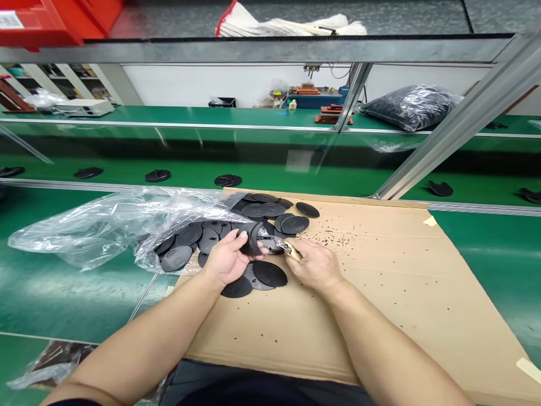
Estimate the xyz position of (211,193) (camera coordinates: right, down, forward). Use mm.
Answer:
(-155, -35, 450)

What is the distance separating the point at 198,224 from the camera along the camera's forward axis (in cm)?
41.5

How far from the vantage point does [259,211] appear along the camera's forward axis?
0.442m

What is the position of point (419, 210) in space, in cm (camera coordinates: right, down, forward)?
(38.6, 2.5, 48.4)

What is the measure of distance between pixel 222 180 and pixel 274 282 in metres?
0.403

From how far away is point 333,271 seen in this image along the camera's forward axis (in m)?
0.292

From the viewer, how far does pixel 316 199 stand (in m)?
0.499

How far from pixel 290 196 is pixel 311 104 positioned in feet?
3.967

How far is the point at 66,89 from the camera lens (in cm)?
202.2

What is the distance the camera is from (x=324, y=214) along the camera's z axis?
1.530 feet

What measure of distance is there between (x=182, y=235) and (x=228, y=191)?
7.51 inches

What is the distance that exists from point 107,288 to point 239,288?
250mm

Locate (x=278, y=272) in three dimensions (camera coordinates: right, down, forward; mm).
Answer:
(14, 178, 345)

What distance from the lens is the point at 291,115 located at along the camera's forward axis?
1449mm

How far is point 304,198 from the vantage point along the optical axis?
0.503 meters

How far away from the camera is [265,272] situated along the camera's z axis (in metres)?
0.340

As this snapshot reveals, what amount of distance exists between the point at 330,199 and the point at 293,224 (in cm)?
15.8

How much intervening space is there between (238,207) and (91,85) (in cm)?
341.8
